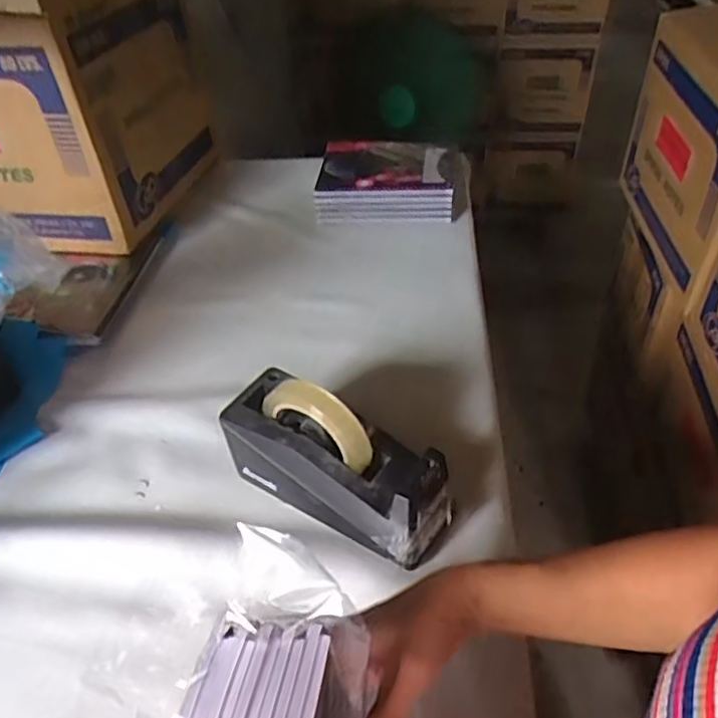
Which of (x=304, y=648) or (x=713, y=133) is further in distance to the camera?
(x=713, y=133)

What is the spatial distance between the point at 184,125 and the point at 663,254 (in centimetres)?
76.9

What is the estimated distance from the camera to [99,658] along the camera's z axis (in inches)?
19.97

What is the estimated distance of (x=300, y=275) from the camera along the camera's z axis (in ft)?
2.821

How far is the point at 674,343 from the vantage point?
3.205 feet

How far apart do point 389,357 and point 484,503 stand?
221 mm

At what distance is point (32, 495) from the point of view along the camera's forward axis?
0.626 m

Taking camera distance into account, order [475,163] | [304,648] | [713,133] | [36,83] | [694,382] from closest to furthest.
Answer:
[304,648] < [36,83] < [713,133] < [694,382] < [475,163]

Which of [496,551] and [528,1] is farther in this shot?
[528,1]

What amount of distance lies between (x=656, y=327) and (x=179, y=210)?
76.2 cm

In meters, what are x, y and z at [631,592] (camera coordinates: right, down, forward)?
(0.157, 0.135, 0.361)

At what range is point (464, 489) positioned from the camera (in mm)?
577

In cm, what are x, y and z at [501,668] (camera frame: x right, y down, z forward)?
(10.3, 22.3, 45.4)

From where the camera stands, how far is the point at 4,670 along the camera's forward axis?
0.509 meters

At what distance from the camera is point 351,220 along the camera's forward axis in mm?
918

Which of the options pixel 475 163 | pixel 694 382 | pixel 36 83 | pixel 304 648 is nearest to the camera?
pixel 304 648

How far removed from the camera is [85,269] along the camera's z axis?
84.6 centimetres

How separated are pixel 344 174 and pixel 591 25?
61.09 inches

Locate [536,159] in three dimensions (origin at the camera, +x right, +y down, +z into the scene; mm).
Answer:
(602, -675, 2176)

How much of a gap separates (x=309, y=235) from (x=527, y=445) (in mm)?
912

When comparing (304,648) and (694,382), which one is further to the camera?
(694,382)

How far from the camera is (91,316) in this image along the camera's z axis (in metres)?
0.825

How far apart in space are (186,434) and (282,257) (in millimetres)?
322
